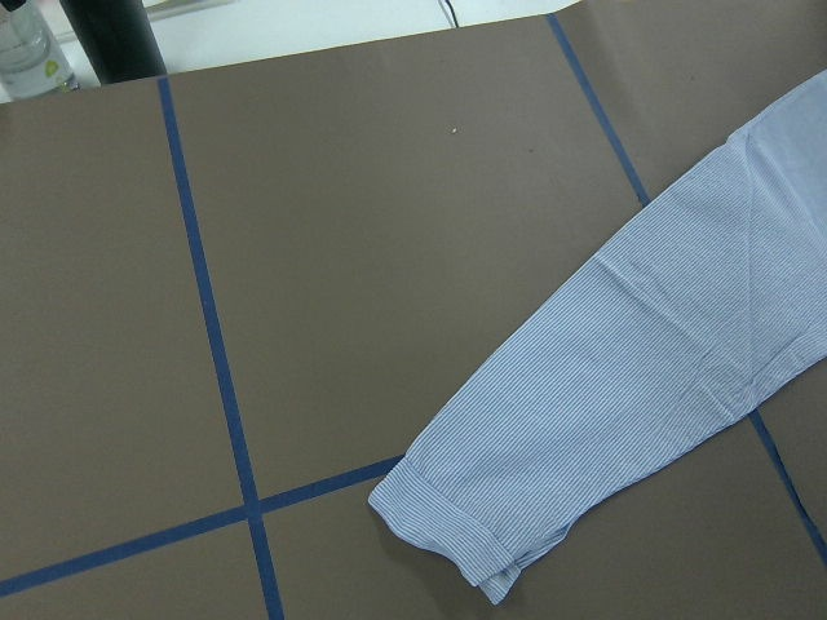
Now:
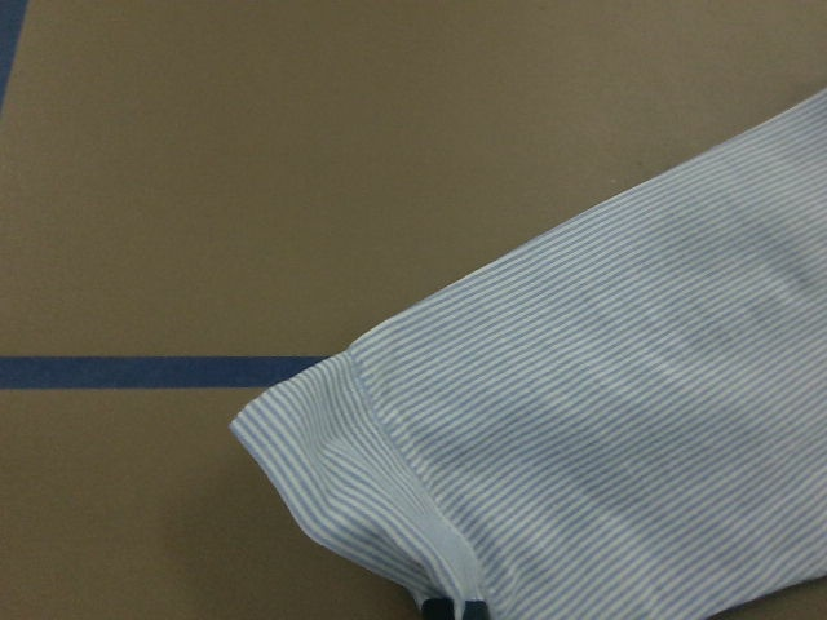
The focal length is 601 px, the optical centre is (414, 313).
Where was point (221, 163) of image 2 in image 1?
[330, 384]
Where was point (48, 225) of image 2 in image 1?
[271, 435]
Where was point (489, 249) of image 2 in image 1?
[452, 388]
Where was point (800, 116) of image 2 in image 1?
[573, 277]
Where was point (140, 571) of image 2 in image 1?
[361, 559]
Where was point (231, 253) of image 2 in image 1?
[349, 423]
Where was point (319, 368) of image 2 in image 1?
[402, 462]
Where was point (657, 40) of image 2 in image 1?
[500, 258]
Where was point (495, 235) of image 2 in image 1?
[453, 380]
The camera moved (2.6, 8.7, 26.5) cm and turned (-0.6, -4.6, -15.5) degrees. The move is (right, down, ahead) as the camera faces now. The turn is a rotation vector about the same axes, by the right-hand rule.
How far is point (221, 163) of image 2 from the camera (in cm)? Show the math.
Same point in image 1: (330, 384)
Lens distortion: small
Without the rotation = (330, 384) rotated by (0.6, 4.6, 15.5) degrees = (363, 359)
Shift in y = 359 - 163 = 196 px
Pixels from centre = 359 - 313 = 46 px
Depth = (focal length * move down - pixels from centre * move ahead) / shift = (601 * 8.7 - 46 * 26.5) / 196 = (5228.7 - 1219) / 196 = 4009.7 / 196 = 20.5 cm
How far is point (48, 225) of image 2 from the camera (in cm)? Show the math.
Same point in image 1: (271, 435)
Lens distortion: small
Without the rotation = (271, 435) rotated by (0.6, 4.6, 15.5) degrees = (295, 391)
Shift in x = 295 - 48 = 247 px
Pixels from centre = 295 - 414 = -119 px
Depth = (focal length * move right - pixels from centre * move ahead) / shift = (601 * 2.6 - (-119) * 26.5) / 247 = (1562.6 - (-3153.5)) / 247 = 4716.1 / 247 = 19.1 cm
